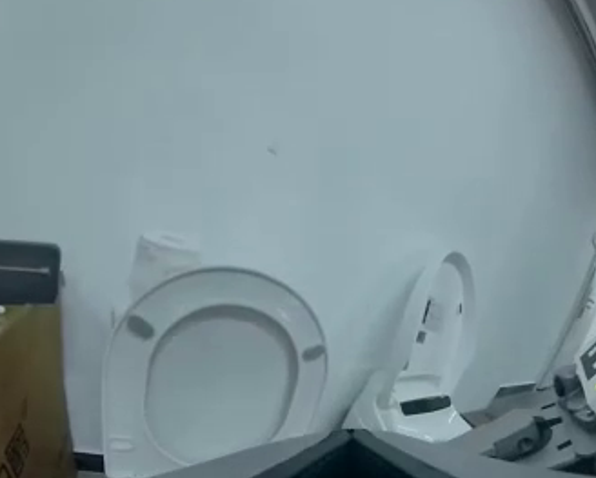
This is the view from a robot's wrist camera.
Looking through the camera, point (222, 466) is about 7.1 cm away.
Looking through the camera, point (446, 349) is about 86.2 cm away.
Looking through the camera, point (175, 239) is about 42.9 cm away.
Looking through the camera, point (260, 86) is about 61.8 cm away.
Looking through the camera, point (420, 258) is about 85.5 cm away.
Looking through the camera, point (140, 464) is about 34.0 cm away.
